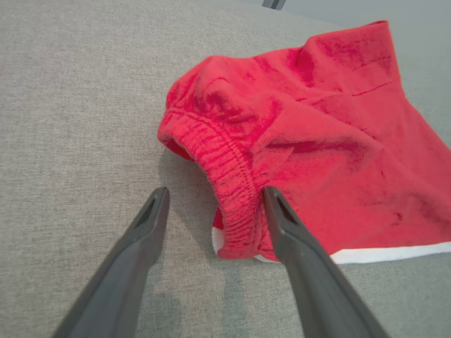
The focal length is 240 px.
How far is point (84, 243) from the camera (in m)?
0.134
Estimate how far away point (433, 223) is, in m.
0.200
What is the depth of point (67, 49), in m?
0.191
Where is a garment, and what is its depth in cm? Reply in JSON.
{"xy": [322, 151], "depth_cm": 13.5}
